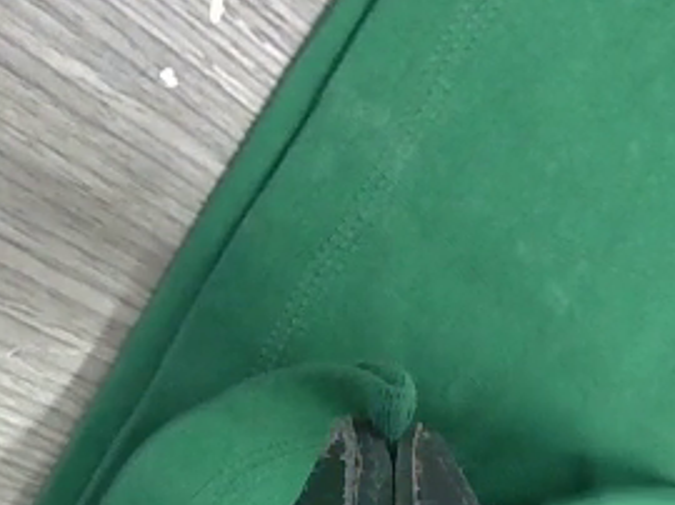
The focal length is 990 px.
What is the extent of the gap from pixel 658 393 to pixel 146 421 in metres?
0.136

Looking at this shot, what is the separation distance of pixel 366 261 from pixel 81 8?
7.0 centimetres

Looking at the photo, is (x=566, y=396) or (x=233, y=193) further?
(x=566, y=396)

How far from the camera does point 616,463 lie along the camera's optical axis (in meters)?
0.246

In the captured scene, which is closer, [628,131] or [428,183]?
[428,183]

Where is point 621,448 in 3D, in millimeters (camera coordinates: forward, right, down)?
(245, 73, 50)

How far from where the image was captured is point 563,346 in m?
0.227

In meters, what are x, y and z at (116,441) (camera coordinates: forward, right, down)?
(0.178, -0.040, 0.034)

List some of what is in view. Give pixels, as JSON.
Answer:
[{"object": "green hem", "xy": [393, 401]}]

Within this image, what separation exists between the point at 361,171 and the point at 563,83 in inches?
2.06

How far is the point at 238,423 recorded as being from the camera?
0.605 ft

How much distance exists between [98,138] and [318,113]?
4.0 cm

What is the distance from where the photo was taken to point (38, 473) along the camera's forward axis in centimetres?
17.5

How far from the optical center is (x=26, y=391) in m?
0.171

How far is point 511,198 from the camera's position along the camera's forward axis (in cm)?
21.0

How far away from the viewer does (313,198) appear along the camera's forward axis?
0.187m

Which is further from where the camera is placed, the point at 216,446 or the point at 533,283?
the point at 533,283

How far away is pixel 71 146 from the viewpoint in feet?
0.546
